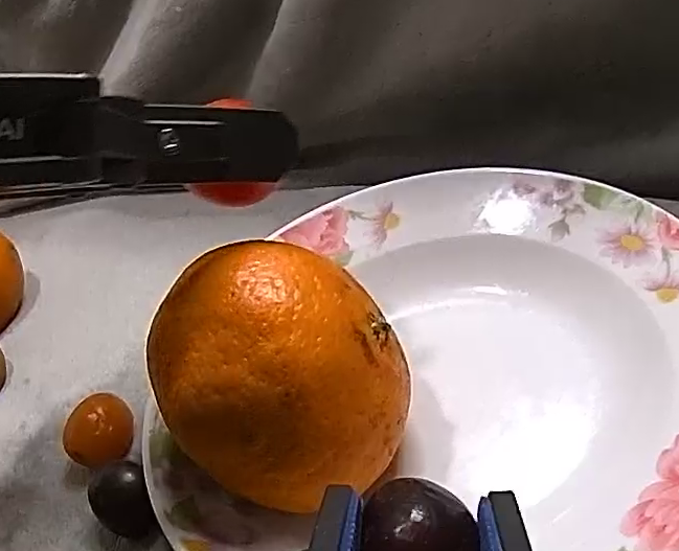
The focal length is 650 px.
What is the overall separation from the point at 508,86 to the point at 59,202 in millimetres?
293

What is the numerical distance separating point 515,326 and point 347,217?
0.251 ft

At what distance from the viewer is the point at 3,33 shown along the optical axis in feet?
1.08

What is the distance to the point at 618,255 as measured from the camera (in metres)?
0.20

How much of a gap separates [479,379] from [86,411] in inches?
5.32

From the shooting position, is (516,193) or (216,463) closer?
(216,463)

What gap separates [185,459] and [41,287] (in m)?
0.20

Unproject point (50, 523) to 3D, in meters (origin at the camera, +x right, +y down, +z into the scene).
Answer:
(-0.104, 0.083, 0.198)

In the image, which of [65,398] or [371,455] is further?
[65,398]

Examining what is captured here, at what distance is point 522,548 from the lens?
0.09 metres

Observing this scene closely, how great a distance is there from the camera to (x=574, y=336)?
19.4 cm

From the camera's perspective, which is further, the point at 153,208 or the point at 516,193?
the point at 153,208

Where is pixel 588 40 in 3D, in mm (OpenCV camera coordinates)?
(94, -94, 227)

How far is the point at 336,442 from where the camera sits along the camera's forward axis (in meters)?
0.14

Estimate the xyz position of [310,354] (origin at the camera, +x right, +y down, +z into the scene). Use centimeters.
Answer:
(-0.7, 1.7, 14.2)

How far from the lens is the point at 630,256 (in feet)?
0.64

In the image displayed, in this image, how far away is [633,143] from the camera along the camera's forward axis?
252 mm

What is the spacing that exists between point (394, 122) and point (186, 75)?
108 mm

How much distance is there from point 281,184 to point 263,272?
0.19 meters

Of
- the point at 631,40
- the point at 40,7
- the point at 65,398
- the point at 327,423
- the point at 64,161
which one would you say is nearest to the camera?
the point at 64,161

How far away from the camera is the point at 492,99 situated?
0.26 meters

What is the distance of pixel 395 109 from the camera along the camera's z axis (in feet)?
0.92

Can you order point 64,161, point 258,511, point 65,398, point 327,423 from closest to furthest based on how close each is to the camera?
point 64,161 → point 327,423 → point 258,511 → point 65,398
